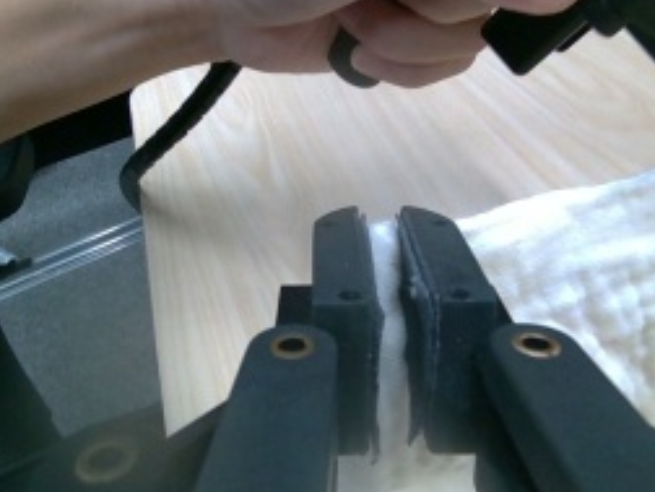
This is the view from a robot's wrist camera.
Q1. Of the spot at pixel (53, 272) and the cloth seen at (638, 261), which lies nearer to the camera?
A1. cloth seen at (638, 261)

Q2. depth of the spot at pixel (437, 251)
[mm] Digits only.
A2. 91

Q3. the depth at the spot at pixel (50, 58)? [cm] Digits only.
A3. 19.9

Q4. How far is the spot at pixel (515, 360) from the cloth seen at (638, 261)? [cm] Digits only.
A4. 6.5

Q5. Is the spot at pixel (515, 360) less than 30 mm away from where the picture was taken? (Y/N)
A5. N

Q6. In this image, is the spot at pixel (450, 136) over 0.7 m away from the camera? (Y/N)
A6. N

